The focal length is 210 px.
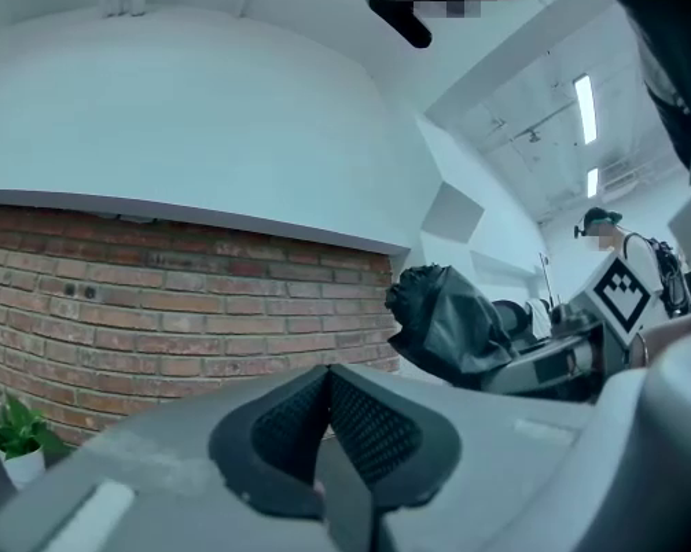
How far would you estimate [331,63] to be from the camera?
0.98 meters

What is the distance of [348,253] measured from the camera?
80.3cm

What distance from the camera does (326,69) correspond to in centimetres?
91.0

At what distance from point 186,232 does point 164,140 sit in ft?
0.92

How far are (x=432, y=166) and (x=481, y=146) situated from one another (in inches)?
87.50

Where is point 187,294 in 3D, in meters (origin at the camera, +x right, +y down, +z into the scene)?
(-0.426, 0.059, 0.469)

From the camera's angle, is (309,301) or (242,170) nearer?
(242,170)

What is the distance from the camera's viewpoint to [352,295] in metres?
0.77

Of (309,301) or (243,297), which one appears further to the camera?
(309,301)

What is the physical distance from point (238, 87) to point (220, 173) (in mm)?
465

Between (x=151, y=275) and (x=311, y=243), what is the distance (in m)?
0.51

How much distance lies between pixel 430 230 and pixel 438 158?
0.978 ft

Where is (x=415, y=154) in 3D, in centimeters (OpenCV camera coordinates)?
(31.2, -51.3, 78.8)

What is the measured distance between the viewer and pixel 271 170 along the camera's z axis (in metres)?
0.55

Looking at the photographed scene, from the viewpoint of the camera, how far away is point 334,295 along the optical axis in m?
0.73

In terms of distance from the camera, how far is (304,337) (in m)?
0.63

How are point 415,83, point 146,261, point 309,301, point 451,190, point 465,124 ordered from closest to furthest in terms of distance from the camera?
point 146,261 → point 309,301 → point 451,190 → point 415,83 → point 465,124

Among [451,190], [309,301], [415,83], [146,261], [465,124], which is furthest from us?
[465,124]

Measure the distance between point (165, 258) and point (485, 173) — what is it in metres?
2.58

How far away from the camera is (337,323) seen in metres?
0.71

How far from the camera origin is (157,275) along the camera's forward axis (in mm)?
428

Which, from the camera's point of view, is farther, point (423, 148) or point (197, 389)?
point (423, 148)

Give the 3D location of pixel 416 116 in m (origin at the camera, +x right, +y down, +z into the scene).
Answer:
(0.363, -0.750, 0.809)
